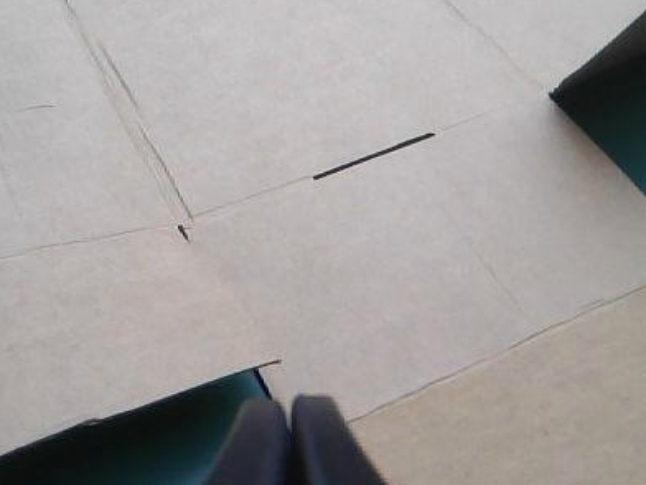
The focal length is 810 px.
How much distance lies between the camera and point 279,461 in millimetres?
96

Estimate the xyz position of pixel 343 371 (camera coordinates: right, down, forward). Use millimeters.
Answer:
(7, 45, 283)

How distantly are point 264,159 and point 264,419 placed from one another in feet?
0.793

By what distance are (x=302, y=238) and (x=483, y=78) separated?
4.84 inches

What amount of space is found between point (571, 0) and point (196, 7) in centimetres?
18.3

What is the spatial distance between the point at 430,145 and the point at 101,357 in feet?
0.532

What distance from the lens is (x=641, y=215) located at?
0.330m

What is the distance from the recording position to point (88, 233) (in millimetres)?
313

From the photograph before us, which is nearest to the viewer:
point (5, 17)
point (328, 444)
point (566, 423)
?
point (328, 444)

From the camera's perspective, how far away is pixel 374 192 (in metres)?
0.332

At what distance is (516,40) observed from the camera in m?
0.391

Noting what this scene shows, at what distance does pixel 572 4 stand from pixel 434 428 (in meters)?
0.239

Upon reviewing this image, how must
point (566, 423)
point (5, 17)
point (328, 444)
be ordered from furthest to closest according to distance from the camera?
point (5, 17) → point (566, 423) → point (328, 444)

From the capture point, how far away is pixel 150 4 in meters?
0.395

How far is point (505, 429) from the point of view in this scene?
0.273m

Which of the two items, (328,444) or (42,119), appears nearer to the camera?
(328,444)

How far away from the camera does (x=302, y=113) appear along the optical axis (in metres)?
0.357

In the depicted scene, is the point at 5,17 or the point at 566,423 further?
the point at 5,17

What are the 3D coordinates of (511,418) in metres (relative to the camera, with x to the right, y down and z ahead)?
(0.062, 0.058, 0.275)

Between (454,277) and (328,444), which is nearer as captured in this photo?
(328,444)

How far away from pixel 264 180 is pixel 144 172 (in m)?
0.050

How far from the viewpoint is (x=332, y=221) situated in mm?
322

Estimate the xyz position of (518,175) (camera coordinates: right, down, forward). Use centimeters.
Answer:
(8.0, -2.7, 34.0)
